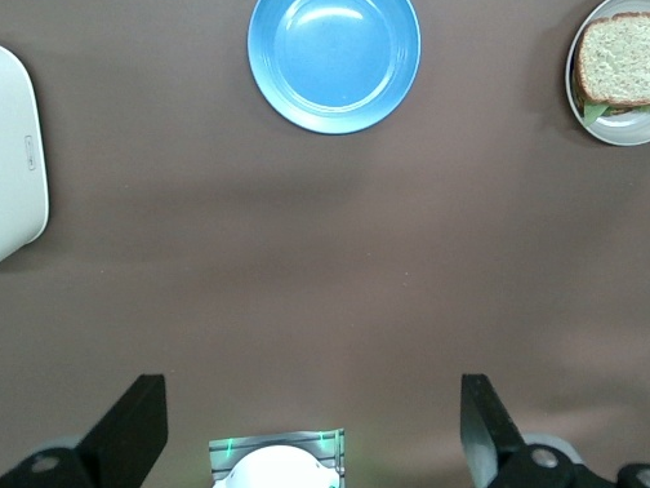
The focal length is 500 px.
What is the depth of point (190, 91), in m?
0.588
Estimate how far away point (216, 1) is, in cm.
56.7
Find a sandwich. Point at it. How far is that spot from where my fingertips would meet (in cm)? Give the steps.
Where the fingertips would meet: pixel (316, 384), depth ≈ 16.4 cm
Sandwich: pixel (636, 60), depth ≈ 59.3 cm
Forward = object depth − fingertip depth = 59.3 − 16.4 = 42.9 cm
Right of the fingertips ≈ 35.6 cm
Down from the fingertips ≈ -22.4 cm
Total distance = √(forward² + right² + down²) = √(42.9² + 35.6² + (-22.4)²) = 60.1 cm
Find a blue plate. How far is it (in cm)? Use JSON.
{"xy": [333, 29], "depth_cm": 58.6}
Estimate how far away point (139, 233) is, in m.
0.623
